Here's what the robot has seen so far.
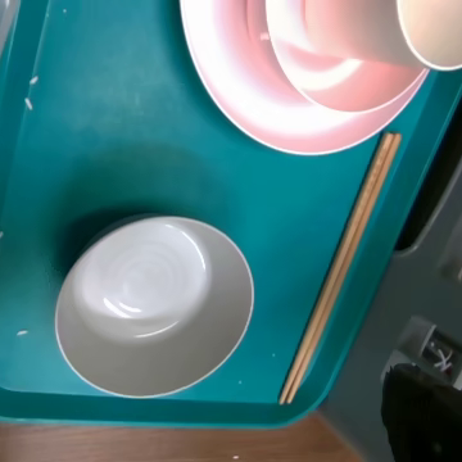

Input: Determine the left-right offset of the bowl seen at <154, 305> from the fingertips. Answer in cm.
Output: left: 2.2
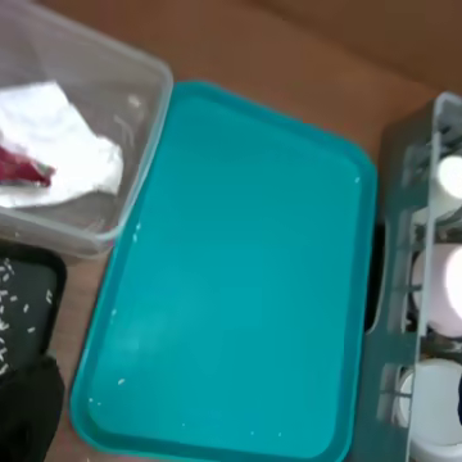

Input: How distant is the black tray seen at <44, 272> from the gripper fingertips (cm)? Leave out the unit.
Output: 37.4
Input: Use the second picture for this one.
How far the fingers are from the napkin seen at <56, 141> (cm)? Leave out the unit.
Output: 39.5
